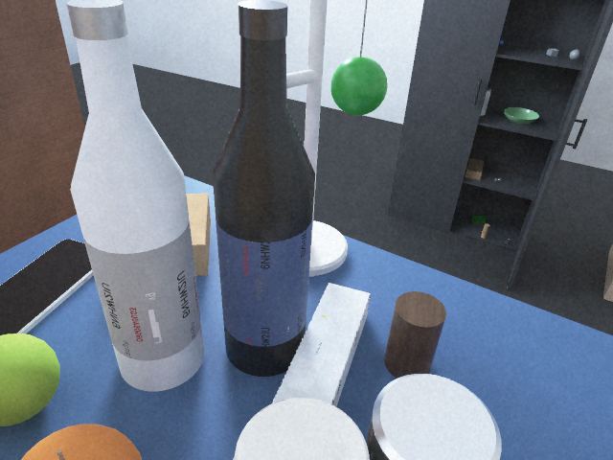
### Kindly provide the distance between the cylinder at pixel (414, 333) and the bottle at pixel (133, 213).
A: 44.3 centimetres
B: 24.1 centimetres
B

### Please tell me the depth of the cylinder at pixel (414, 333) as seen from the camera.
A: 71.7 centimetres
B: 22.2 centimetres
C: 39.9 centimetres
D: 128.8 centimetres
C

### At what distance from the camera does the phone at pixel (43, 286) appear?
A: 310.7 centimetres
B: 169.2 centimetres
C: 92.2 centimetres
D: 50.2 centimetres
D

